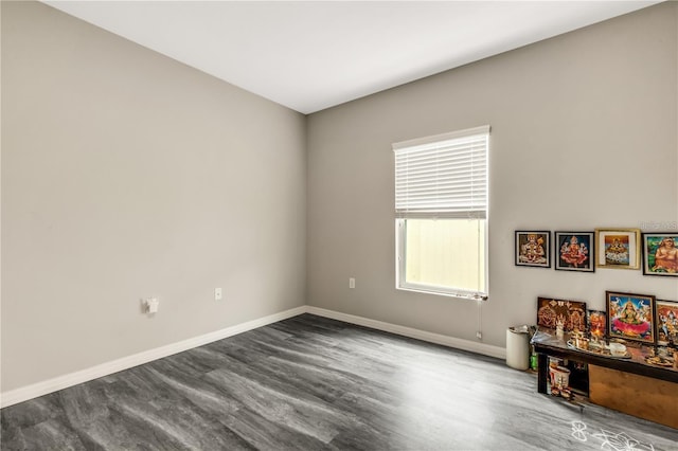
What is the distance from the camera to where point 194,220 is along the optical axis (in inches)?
127

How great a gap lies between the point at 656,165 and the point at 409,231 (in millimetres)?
2034

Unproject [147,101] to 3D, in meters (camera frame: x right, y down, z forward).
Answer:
(-1.73, -1.12, 2.87)

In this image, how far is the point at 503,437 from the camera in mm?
1803

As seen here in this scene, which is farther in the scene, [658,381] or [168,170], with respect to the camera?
[168,170]

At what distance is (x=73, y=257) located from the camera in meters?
2.43

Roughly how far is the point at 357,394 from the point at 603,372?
1.66m

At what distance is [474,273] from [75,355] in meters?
3.44

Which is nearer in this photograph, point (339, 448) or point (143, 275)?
point (339, 448)

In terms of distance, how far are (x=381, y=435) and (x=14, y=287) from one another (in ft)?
8.56

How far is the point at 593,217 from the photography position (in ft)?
8.21

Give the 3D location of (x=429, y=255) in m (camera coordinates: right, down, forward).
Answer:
(0.98, 0.33, 3.43)

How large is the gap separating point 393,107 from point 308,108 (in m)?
1.23

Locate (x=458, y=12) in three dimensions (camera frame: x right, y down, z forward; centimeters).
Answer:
(88, -158, 235)

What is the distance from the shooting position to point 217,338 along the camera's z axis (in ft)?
11.1

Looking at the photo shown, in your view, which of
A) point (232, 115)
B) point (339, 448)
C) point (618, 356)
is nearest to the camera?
point (339, 448)

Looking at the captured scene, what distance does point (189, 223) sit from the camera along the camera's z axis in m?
3.18

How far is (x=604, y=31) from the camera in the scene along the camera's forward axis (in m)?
2.46

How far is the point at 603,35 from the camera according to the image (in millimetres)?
2463

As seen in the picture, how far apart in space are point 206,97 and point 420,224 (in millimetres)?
2649

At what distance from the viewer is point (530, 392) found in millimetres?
2283

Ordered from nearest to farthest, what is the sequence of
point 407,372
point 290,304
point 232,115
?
point 407,372
point 232,115
point 290,304

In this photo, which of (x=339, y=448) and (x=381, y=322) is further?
(x=381, y=322)
